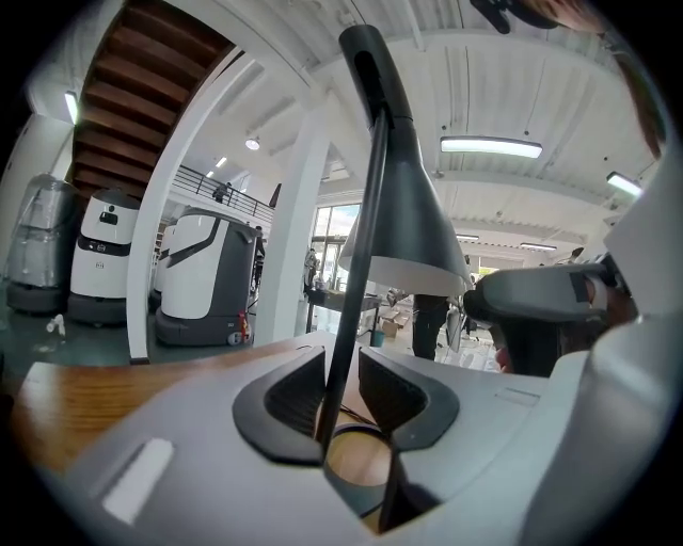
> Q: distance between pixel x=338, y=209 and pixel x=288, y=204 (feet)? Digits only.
23.9
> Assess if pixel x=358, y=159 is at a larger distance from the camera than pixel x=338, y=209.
no
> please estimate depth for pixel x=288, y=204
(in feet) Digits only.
3.6
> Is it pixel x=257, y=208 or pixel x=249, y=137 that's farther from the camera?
pixel x=257, y=208
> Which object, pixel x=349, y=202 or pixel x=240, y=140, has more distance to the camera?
pixel x=349, y=202
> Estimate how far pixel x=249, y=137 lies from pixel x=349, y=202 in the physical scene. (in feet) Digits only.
16.3
